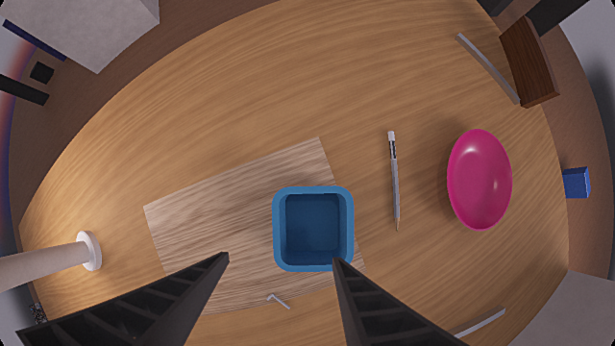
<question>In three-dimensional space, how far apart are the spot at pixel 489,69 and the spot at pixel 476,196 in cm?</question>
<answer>~27 cm</answer>
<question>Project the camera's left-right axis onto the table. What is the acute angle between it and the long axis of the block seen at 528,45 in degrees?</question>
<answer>~89°</answer>
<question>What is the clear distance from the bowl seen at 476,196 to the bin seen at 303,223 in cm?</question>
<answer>~14 cm</answer>
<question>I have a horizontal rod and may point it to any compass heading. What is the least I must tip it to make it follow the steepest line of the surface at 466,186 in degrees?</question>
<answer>~0°</answer>
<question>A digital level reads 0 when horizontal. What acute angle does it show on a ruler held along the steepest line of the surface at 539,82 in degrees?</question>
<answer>~90°</answer>
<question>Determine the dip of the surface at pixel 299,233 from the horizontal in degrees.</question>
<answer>~0°</answer>
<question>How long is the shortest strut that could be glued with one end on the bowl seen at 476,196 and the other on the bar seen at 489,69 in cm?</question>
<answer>~15 cm</answer>
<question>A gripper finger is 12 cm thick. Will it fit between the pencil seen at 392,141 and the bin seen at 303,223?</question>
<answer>nope</answer>
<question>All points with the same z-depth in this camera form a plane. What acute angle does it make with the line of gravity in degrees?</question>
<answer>~86°</answer>
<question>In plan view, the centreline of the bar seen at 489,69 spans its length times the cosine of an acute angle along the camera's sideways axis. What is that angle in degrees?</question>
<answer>~41°</answer>
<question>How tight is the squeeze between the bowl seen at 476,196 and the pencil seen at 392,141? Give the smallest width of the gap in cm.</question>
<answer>~7 cm</answer>
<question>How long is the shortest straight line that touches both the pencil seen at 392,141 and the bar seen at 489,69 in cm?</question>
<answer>~28 cm</answer>
